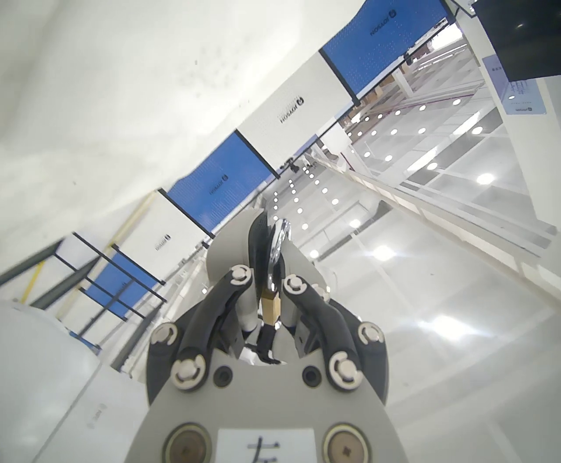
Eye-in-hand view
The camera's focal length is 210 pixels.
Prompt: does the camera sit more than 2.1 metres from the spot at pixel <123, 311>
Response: Yep

